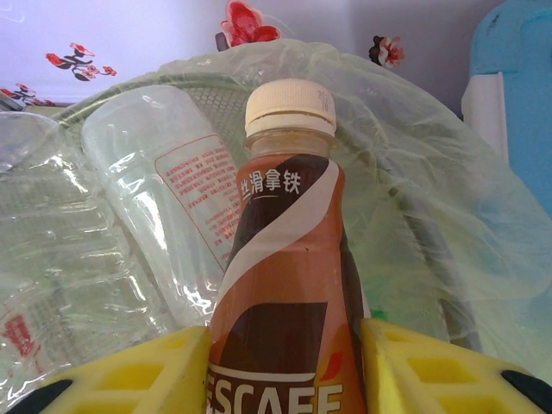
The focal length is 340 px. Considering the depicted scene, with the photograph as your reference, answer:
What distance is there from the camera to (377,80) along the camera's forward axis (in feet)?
0.438

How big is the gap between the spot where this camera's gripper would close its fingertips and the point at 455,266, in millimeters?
61

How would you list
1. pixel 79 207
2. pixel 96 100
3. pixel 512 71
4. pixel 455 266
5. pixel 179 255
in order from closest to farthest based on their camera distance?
pixel 455 266 < pixel 179 255 < pixel 96 100 < pixel 79 207 < pixel 512 71

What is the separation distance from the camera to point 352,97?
0.444ft

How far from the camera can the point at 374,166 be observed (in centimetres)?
12.8

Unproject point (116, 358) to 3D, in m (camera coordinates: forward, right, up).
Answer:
(0.071, -0.035, -0.032)

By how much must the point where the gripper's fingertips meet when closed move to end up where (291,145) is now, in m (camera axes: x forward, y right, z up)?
(0.005, 0.002, 0.055)

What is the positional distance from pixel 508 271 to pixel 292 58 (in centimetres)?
11.8

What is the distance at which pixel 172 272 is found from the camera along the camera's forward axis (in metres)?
0.154

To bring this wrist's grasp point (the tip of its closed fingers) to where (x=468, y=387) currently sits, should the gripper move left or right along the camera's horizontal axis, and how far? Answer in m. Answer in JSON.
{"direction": "right", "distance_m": 0.031}

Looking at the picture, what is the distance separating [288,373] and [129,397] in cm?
3.3

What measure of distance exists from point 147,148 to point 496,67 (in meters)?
0.238

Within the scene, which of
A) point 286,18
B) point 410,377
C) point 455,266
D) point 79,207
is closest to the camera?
point 410,377

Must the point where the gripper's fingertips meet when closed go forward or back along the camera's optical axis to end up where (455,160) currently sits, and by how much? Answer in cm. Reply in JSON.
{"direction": "forward", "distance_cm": 2.5}

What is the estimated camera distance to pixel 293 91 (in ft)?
0.324

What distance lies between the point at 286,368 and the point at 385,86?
0.109 metres

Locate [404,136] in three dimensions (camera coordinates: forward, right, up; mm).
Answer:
(127, 48, 27)

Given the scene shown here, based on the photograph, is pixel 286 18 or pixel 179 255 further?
pixel 286 18

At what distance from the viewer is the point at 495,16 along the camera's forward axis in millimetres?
245

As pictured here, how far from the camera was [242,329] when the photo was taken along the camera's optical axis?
81 millimetres

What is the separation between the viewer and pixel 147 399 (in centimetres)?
5.7

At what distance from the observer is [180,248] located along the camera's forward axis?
0.153 metres

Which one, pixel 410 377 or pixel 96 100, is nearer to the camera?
pixel 410 377

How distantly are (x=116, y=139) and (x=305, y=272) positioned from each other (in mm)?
129

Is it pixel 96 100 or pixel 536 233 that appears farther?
pixel 96 100

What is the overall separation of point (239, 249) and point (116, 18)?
17.52 inches

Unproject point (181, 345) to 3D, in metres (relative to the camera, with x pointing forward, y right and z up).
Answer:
(0.078, -0.023, -0.032)
